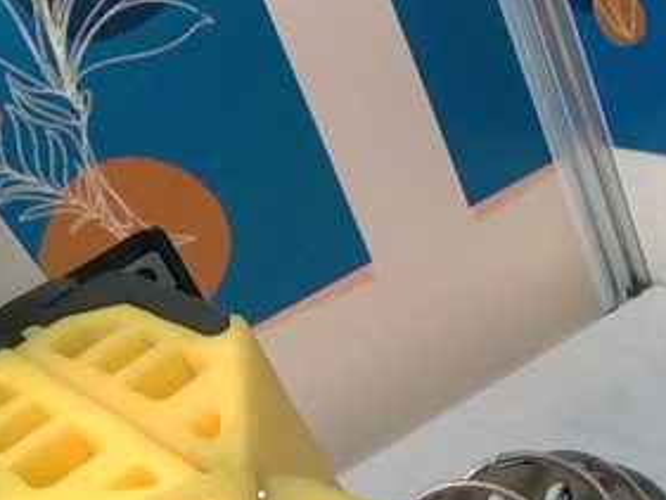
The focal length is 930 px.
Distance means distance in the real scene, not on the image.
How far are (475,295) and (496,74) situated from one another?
8.21 inches

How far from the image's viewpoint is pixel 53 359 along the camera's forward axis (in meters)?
0.144

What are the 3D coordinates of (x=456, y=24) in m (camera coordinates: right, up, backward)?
(0.110, 0.204, -0.841)

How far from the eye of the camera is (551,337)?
95.0cm

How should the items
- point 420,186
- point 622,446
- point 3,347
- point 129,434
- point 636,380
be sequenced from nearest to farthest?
point 129,434
point 3,347
point 622,446
point 636,380
point 420,186

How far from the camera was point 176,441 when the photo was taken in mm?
118

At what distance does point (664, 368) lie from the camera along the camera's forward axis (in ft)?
2.568

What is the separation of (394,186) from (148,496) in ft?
2.458

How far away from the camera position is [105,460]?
117 millimetres

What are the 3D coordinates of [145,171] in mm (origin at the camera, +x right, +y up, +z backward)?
(-155, 65, -757)

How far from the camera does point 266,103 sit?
78.6 cm

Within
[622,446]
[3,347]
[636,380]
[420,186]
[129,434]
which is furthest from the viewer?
[420,186]

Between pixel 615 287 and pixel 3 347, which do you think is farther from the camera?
pixel 615 287

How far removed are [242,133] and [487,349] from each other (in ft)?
1.070

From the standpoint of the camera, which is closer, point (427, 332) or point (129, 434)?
point (129, 434)

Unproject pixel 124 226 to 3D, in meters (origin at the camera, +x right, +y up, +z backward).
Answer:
(-0.173, 0.020, -0.759)

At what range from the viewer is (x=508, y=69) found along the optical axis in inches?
34.30

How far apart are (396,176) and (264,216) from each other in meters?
0.130

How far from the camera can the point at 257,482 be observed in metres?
0.089

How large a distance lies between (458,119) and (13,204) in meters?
0.403

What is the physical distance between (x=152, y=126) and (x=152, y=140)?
0.012m

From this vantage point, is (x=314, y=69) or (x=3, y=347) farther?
(x=314, y=69)

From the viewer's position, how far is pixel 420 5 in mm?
824
